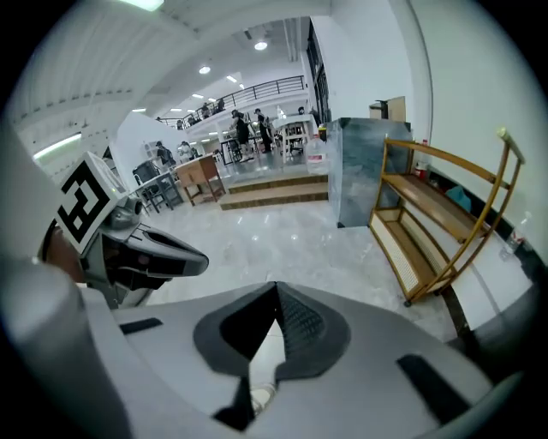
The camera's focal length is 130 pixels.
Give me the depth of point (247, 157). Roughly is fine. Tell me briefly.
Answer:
About 4.0 m from the camera.
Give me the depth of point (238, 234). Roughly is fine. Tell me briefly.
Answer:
About 1.2 m from the camera.
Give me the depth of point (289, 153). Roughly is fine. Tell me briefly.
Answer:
About 3.1 m from the camera.
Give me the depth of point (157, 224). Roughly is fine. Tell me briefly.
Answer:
About 2.0 m from the camera.
